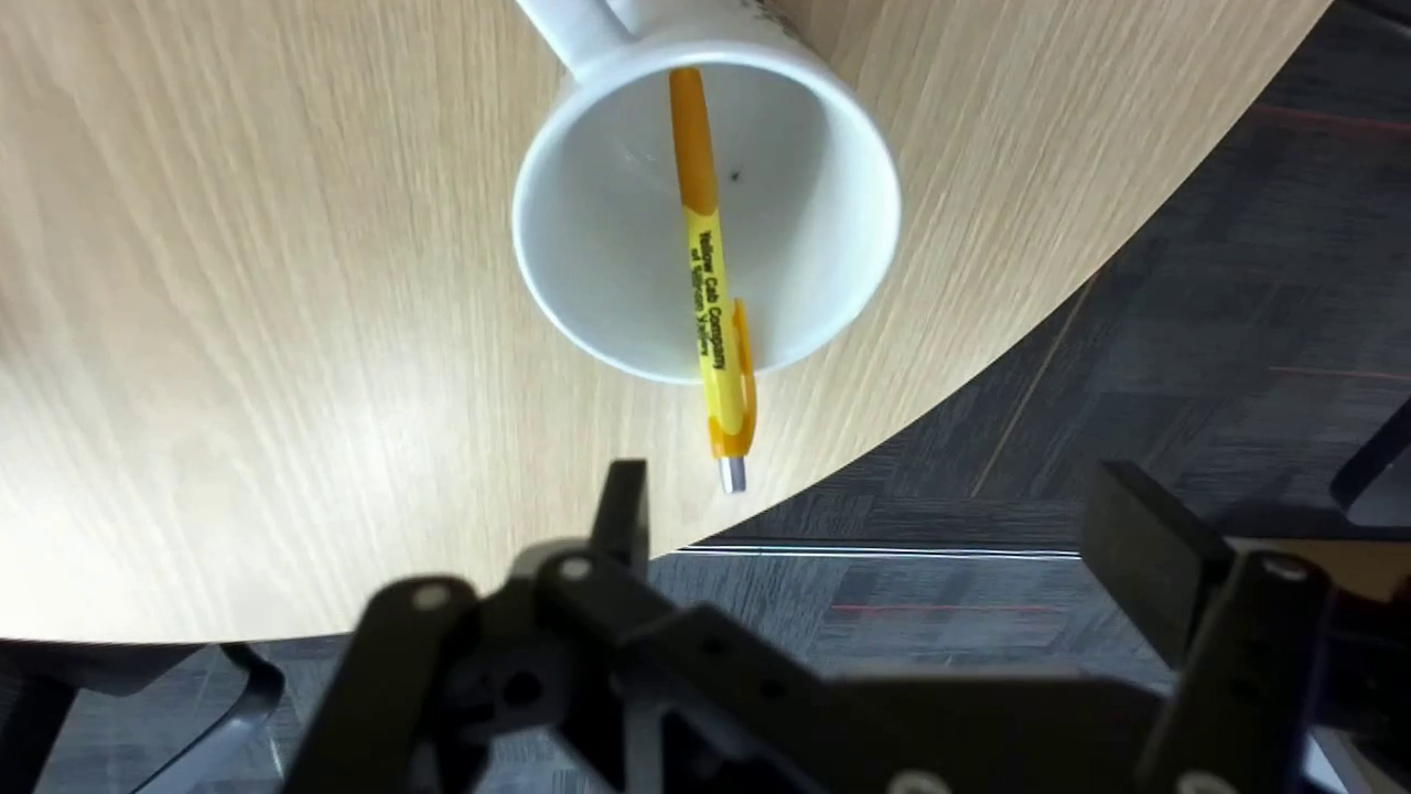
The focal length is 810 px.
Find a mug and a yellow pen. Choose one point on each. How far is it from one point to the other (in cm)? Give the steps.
Mug: pixel (806, 169), depth: about 24.5 cm
Yellow pen: pixel (722, 332), depth: about 21.9 cm
Difference across the image: about 5.8 cm
Depth difference = 24.5 - 21.9 = 2.6 cm
Straight-line distance = sqrt(difference across the image^2 + depth difference^2) = sqrt(5.8^2 + 2.6^2) = 6.4 cm
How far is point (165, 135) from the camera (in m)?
0.261
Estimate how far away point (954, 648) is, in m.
2.125
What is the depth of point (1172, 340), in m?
1.408
